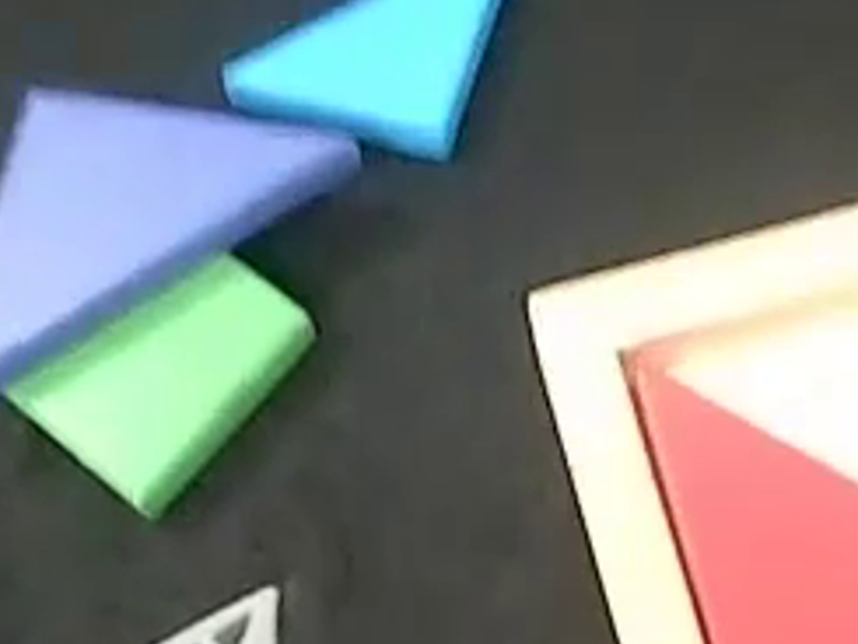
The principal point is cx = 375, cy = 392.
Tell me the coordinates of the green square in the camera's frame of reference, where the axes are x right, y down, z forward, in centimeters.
(-2.8, -0.2, 21.2)

